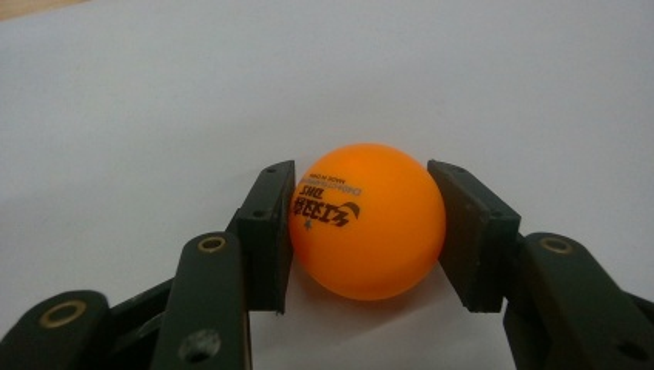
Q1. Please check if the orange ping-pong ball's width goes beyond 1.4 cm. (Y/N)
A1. Y

